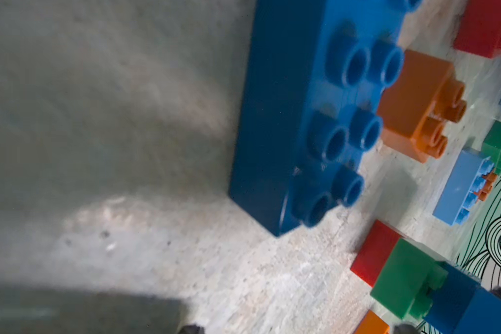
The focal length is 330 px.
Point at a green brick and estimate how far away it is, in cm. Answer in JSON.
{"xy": [413, 275], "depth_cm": 16.2}
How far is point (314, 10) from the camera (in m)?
0.061
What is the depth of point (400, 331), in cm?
8.8
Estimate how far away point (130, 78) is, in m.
0.057
